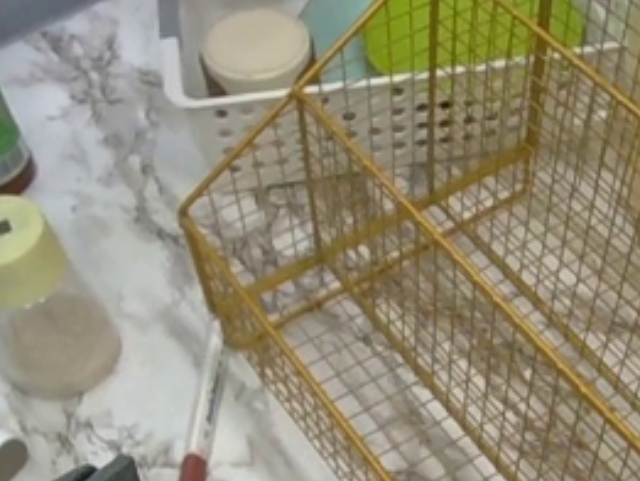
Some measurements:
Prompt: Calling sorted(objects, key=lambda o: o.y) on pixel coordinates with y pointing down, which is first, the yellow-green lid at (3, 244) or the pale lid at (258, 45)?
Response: the pale lid

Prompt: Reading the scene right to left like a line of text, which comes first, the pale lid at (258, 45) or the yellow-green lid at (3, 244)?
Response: the pale lid

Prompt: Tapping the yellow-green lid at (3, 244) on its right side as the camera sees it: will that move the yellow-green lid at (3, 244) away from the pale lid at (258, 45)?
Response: yes

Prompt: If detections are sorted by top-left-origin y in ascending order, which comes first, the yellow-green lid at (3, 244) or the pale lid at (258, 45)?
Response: the pale lid

